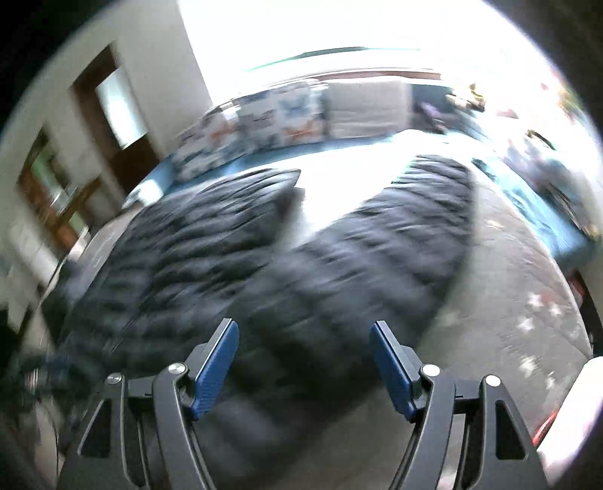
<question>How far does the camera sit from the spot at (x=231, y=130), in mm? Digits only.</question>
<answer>1453</answer>
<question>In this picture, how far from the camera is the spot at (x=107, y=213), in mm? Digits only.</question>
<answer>2174</answer>
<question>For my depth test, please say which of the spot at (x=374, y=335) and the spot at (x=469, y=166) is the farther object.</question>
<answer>spot at (x=469, y=166)</answer>
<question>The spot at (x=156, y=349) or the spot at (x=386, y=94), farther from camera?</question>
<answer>spot at (x=386, y=94)</answer>
